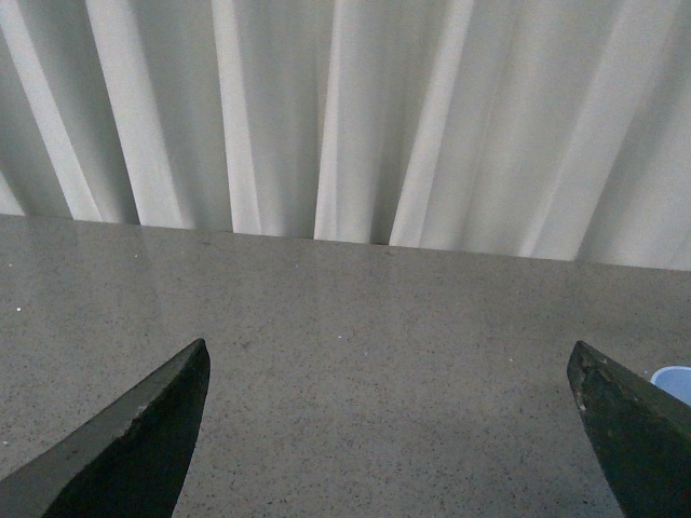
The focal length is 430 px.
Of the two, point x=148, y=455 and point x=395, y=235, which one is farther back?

point x=395, y=235

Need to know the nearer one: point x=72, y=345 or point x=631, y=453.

point x=631, y=453

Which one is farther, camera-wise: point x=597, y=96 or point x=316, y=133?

point x=316, y=133

